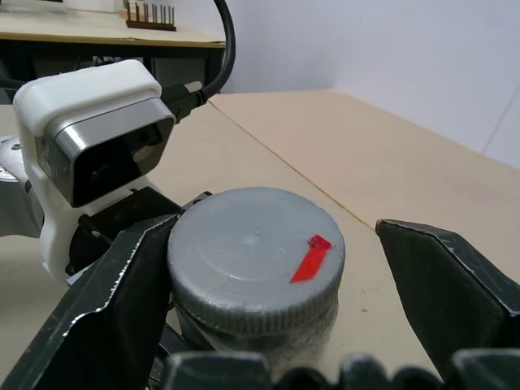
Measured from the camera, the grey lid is 8.2 cm away.
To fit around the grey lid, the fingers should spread 4.3 cm.
